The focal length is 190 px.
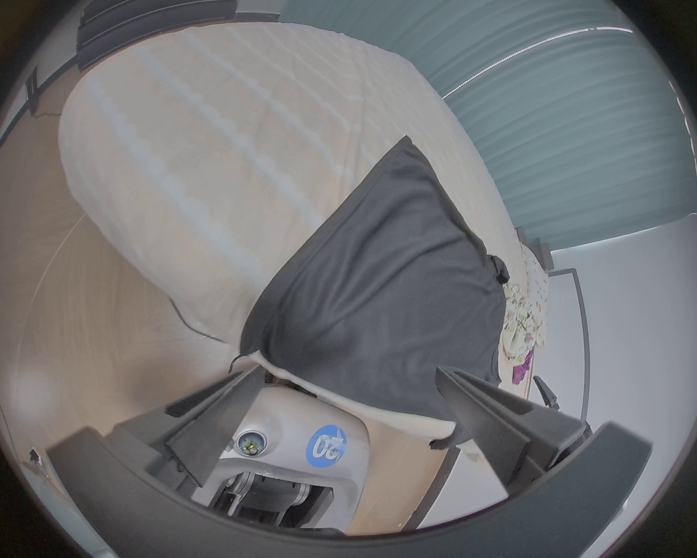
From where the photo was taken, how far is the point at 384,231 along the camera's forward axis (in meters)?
0.216

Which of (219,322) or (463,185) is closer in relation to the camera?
(219,322)

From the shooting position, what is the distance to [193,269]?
11.8 centimetres

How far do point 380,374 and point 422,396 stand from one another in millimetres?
94

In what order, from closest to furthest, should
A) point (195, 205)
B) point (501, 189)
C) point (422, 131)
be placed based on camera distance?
1. point (195, 205)
2. point (422, 131)
3. point (501, 189)

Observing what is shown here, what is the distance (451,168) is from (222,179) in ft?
1.814

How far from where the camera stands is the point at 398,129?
0.308m

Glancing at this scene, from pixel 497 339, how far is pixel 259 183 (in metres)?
0.609

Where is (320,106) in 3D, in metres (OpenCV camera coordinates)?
(-0.037, -0.238, 0.202)

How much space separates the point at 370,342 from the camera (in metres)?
0.186

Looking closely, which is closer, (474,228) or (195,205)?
(195,205)

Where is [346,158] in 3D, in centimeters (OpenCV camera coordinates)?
(-0.1, -14.9, 20.9)

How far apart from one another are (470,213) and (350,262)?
18.30 inches

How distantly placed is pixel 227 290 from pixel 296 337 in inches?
2.64

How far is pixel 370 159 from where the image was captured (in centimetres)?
23.9

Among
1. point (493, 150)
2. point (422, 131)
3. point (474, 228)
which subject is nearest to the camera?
point (422, 131)

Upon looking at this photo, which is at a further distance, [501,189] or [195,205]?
[501,189]

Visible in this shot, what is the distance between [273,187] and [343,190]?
0.079 m

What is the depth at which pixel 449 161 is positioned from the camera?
1.458ft

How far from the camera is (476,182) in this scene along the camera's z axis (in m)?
0.609

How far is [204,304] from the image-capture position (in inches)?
5.10

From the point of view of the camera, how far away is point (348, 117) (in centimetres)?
22.8

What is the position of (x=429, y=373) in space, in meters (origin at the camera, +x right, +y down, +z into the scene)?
(0.112, 0.128, 0.231)
